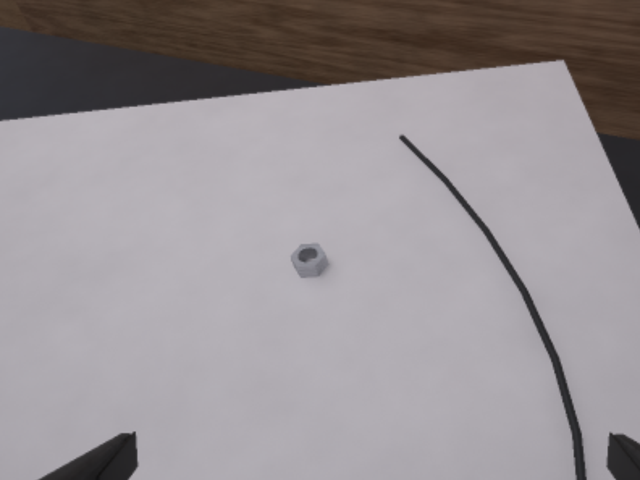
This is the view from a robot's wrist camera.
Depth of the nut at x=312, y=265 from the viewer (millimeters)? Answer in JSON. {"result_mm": 352}
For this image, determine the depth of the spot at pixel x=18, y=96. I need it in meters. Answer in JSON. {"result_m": 0.618}
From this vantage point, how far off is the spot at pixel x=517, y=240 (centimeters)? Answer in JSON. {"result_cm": 34.6}
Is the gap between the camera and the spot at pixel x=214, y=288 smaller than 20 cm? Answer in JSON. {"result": false}
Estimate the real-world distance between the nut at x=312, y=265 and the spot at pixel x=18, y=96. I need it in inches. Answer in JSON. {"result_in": 16.8}
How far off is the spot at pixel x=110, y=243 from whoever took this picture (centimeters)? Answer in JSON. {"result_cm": 42.2}
